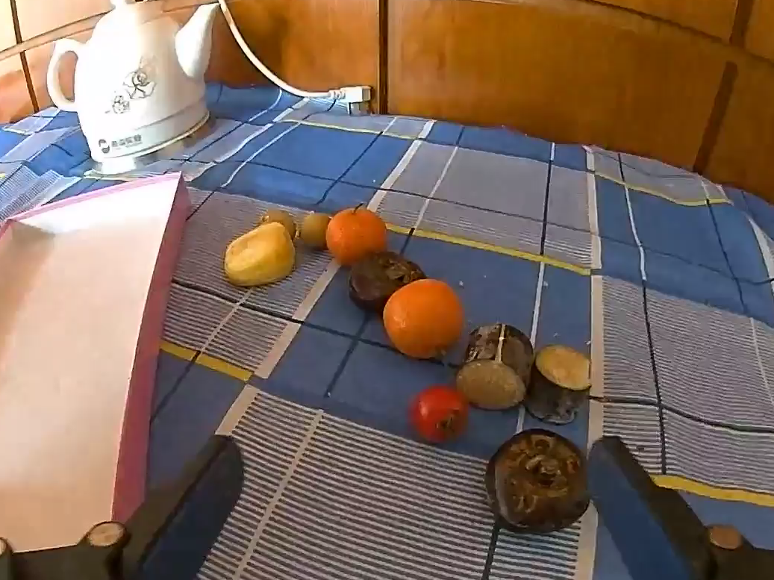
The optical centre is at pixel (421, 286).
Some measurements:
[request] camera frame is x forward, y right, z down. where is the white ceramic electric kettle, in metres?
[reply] [0.342, -0.266, -0.229]
